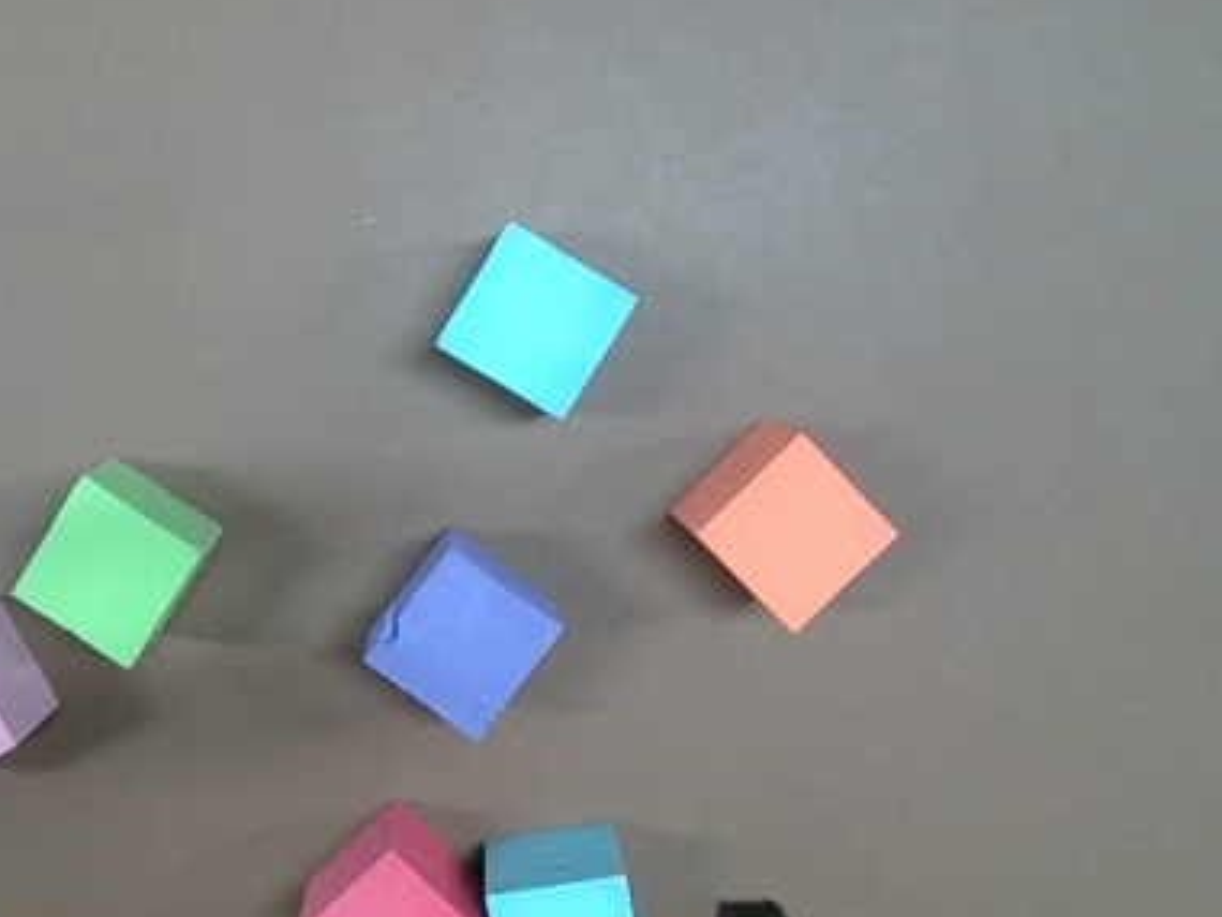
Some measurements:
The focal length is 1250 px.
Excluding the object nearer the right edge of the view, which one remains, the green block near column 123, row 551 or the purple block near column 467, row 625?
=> The green block.
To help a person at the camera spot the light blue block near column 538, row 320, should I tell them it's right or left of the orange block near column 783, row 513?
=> Left.
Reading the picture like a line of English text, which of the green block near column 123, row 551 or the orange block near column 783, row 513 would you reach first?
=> The green block.
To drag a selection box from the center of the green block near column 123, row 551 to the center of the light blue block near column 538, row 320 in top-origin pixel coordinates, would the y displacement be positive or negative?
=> Negative.
